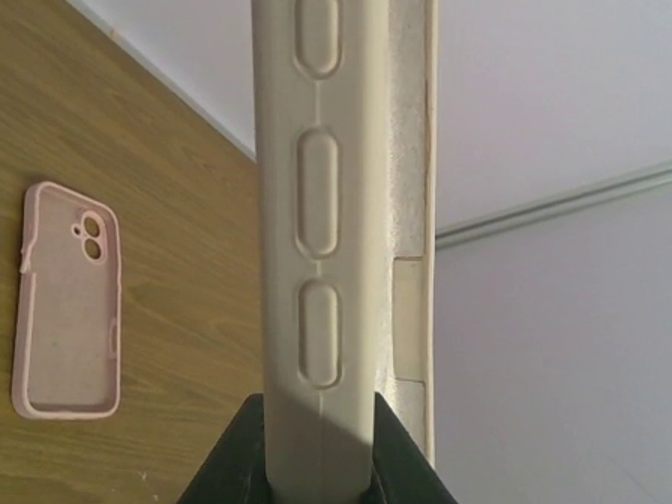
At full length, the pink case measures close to 6.0 inches.
